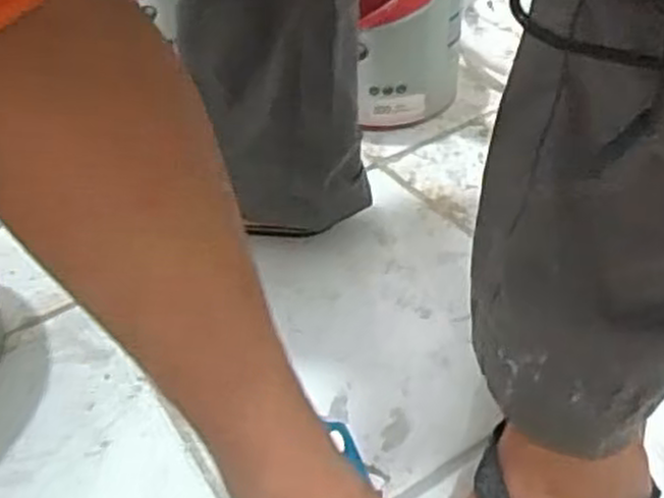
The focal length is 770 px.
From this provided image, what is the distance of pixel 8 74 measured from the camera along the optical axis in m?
0.255

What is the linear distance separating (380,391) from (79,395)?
22.6cm

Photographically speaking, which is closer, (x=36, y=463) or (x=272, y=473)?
(x=272, y=473)

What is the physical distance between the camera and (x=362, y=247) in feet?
2.314

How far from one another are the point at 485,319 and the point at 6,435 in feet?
1.157

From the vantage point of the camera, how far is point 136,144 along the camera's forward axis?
274mm

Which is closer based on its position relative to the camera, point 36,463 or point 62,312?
point 36,463

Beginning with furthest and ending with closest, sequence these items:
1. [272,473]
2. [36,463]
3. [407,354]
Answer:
[407,354] → [36,463] → [272,473]

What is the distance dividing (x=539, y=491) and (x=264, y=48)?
13.56 inches

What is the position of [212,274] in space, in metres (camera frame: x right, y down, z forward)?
(-0.045, 0.008, 0.286)

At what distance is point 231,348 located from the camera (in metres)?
0.290

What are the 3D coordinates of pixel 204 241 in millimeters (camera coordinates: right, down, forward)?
(-48, -3, 284)

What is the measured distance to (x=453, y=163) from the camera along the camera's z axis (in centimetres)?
77.8

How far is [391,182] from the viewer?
76.5 cm

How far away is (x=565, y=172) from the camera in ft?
1.411

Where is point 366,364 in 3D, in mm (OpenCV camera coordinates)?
(24, 85, 605)

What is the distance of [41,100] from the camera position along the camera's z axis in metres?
0.260

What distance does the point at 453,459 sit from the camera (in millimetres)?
533

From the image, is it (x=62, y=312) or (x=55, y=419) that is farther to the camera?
(x=62, y=312)

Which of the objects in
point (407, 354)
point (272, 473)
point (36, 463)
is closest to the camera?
point (272, 473)

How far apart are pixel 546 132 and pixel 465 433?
0.219m

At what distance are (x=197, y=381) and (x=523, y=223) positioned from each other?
0.243 metres

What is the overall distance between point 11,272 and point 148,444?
24.5cm
